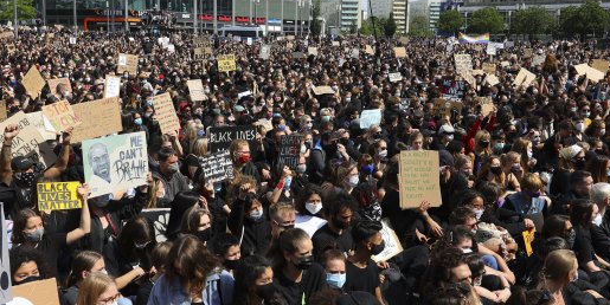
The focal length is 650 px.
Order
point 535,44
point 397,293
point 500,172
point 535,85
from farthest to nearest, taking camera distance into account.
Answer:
point 535,44
point 535,85
point 500,172
point 397,293

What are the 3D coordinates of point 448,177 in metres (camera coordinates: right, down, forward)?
(1.67, 0.30, 7.63)

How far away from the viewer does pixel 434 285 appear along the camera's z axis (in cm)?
414

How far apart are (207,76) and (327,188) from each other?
14.1 metres

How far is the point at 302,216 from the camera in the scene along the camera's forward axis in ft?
19.7

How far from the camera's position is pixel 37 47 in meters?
30.7

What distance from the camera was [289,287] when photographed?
4.50 metres

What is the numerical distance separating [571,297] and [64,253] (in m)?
3.95

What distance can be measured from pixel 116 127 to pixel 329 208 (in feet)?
13.8

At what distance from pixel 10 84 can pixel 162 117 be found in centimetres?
913

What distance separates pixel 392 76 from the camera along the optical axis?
60.1 feet

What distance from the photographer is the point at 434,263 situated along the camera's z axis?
4255 mm

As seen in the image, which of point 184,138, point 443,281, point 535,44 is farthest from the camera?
point 535,44

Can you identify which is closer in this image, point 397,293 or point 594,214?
point 397,293

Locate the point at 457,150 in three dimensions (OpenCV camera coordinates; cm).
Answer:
(217, -3, 927)

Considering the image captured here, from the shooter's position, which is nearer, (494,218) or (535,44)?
(494,218)

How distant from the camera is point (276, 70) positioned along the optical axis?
2072 cm

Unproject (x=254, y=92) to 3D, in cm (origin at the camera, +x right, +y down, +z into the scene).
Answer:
(-125, -146, 1583)

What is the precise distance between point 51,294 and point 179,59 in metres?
24.4

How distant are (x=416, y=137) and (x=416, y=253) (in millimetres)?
3361

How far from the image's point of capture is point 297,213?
6.09 m

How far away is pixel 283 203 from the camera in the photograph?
215 inches

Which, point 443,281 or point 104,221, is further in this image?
point 104,221
